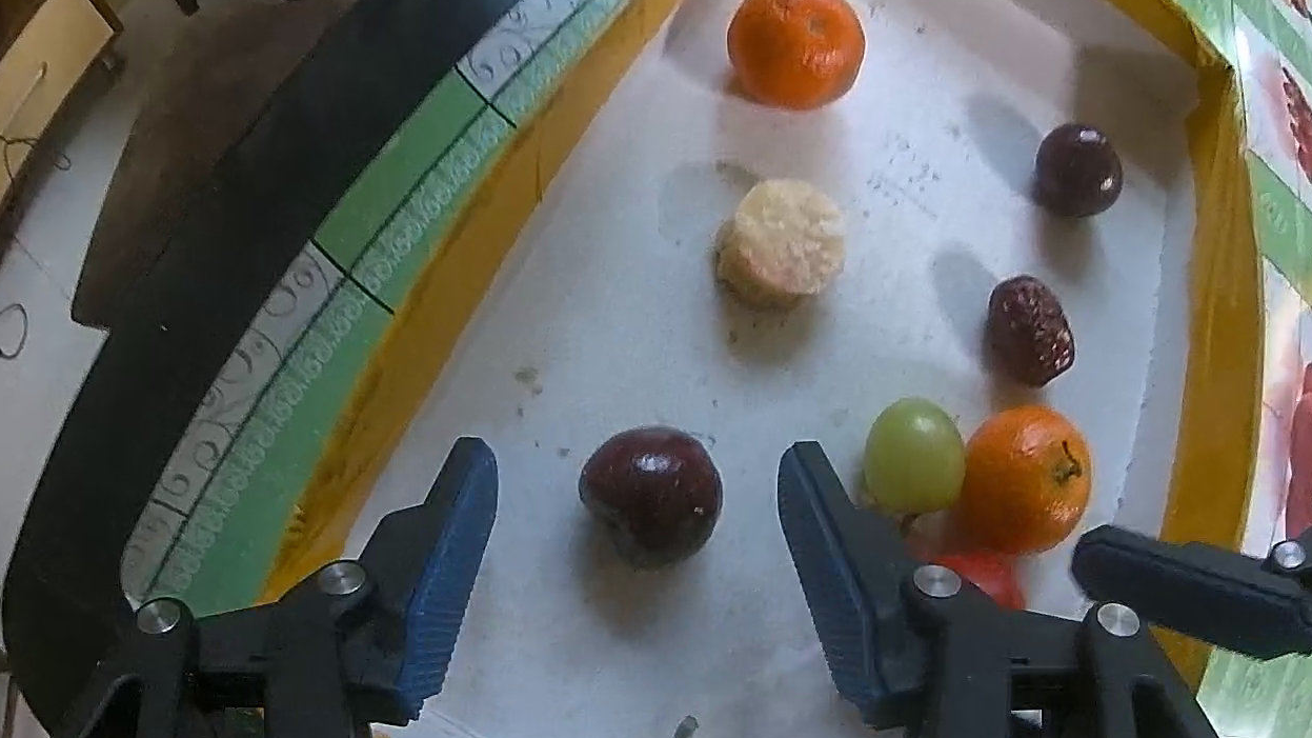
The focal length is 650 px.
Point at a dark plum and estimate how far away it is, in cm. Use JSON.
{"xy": [648, 494], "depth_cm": 12.2}
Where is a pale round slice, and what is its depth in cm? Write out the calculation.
Position in the image: (779, 243)
Opposite edges: (737, 299), (824, 195)
Span in the image = √((824 − 737)² + (299 − 195)²) = 136 px
True span ≈ 3.4 cm
Distance from the camera = focal length × true span ÷ span in the image = 650 × 3.4 ÷ 136 = 16.2 cm
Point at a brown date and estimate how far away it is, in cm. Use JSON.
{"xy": [1030, 328], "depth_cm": 14.4}
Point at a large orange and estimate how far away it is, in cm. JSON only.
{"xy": [793, 43], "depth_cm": 14.8}
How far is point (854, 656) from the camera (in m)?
0.07
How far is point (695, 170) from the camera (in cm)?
16.7
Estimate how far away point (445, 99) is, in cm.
15.5
